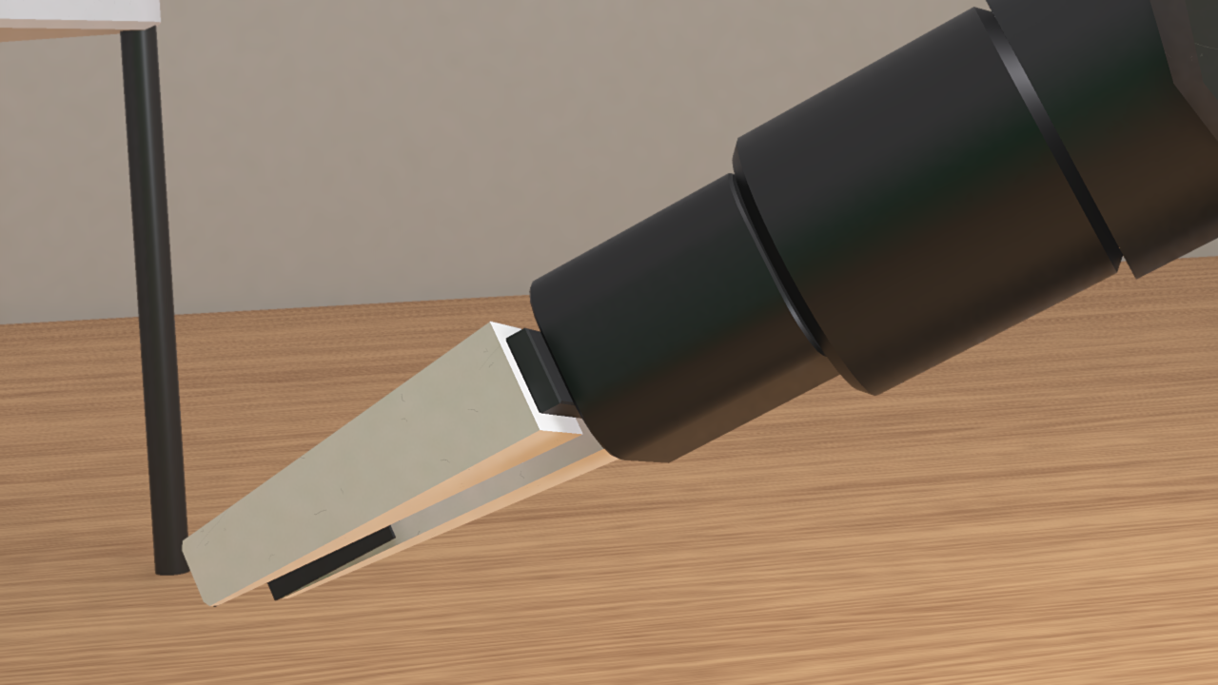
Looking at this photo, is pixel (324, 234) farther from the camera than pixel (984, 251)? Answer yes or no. yes
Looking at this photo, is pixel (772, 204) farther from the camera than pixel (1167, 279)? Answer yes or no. no
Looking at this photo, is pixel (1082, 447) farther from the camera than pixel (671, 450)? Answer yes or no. yes
